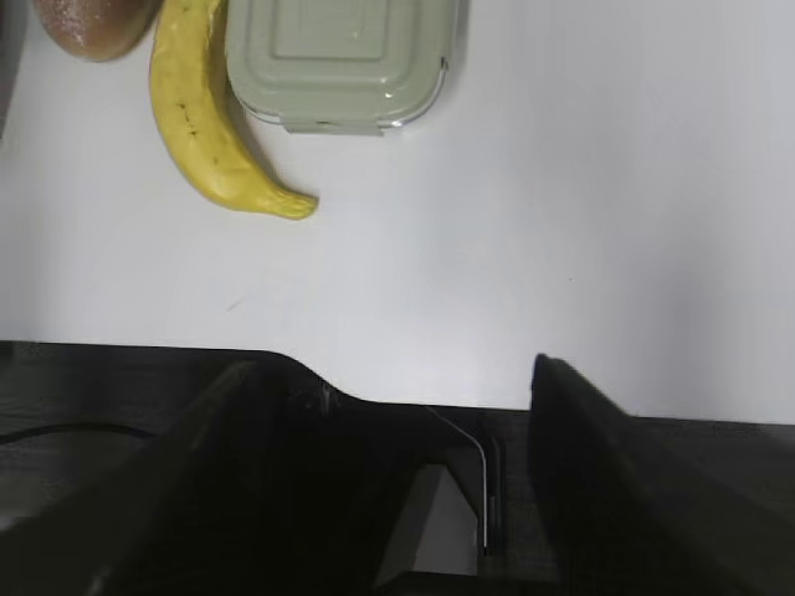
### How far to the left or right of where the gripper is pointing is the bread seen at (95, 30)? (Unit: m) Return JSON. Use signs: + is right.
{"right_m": -0.153}

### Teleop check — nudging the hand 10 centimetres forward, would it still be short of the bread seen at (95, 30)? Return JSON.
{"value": true}

